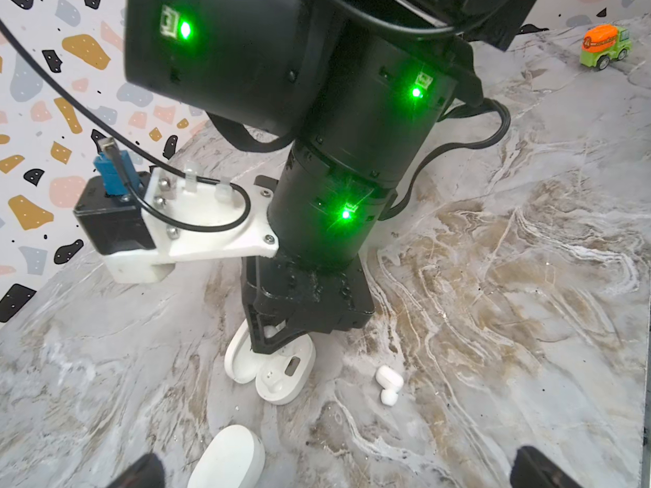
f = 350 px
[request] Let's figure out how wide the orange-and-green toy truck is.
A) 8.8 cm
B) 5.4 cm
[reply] B
